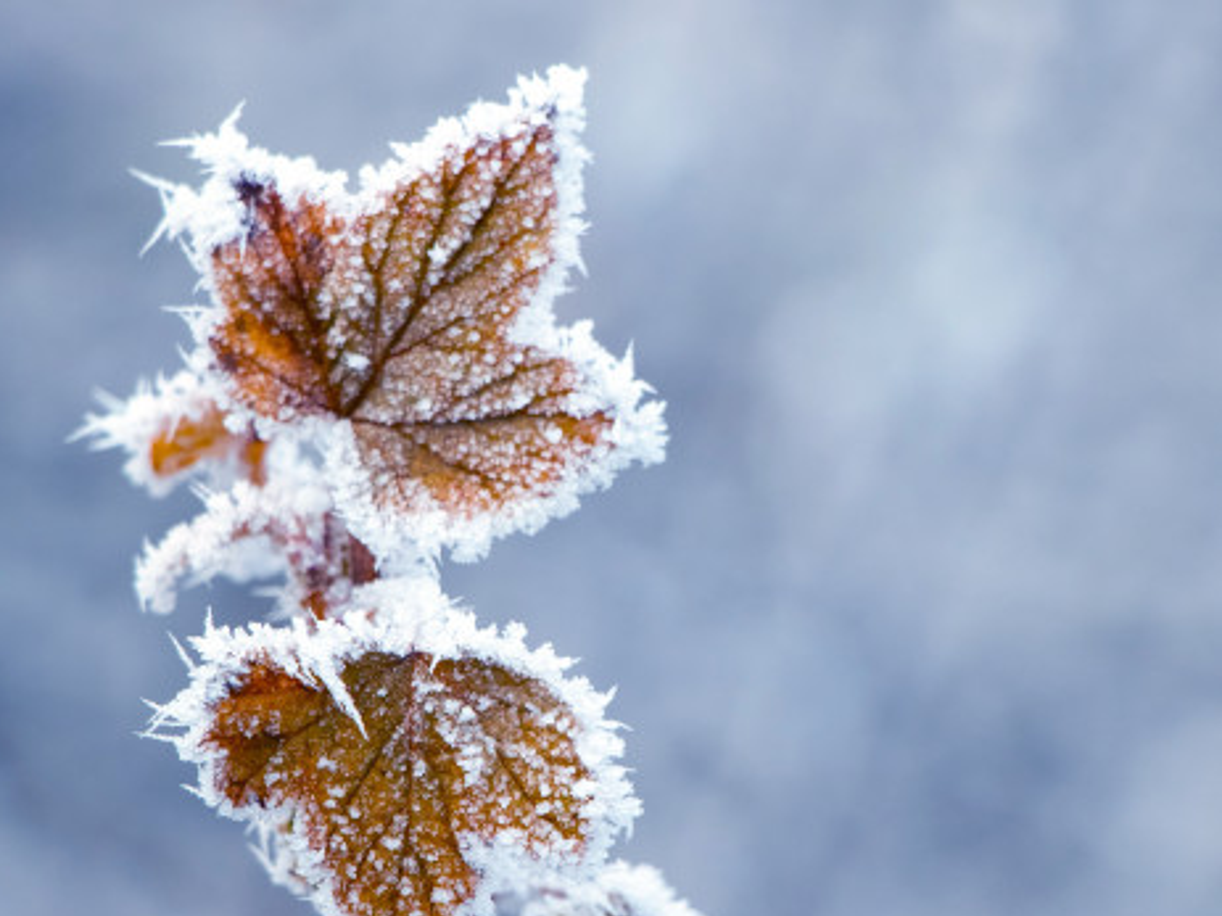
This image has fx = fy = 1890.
To pick up the frost-covered leaf at (420, 323), how wide is it across? Roughly is fine.
35 millimetres
